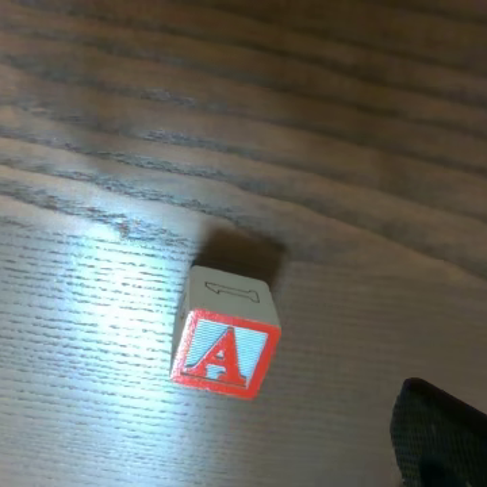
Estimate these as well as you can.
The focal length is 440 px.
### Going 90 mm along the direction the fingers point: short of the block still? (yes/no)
no

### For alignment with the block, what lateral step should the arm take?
Looks like 13 mm right.

